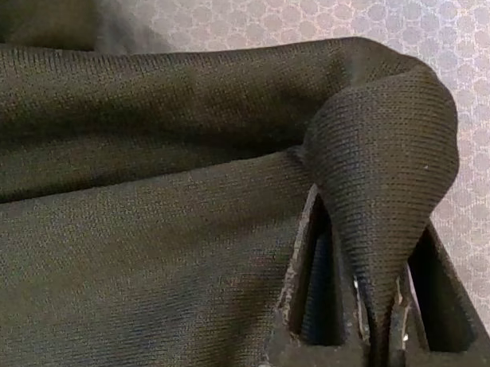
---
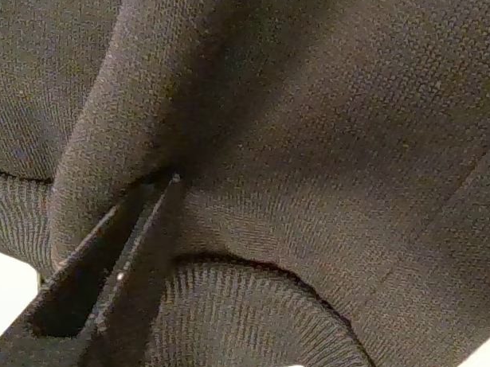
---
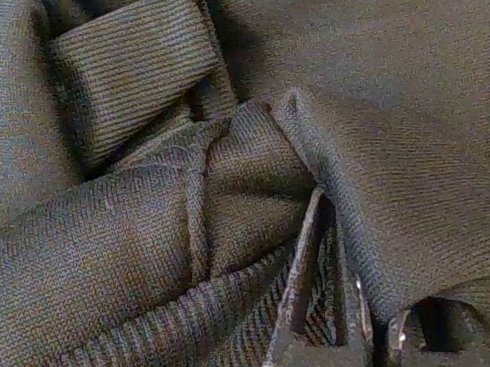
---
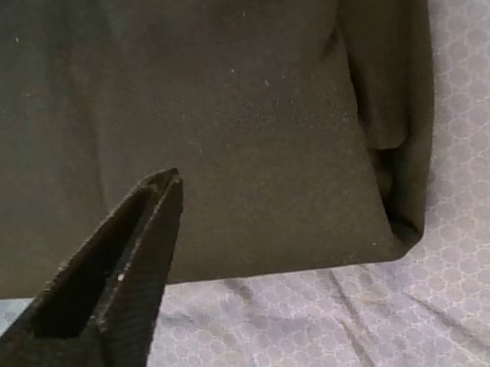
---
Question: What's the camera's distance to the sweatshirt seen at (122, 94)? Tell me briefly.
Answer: It's 18.6 centimetres away.

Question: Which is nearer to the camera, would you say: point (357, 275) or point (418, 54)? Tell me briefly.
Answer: Point (418, 54).

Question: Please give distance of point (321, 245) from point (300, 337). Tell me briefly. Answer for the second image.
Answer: Approximately 2.9 centimetres.

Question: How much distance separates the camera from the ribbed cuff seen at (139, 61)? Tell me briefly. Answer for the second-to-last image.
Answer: It's 15.6 centimetres away.

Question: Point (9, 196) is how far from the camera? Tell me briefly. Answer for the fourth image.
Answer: Approximately 22.4 centimetres.

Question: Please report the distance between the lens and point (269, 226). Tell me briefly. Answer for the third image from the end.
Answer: 12.8 centimetres or so.

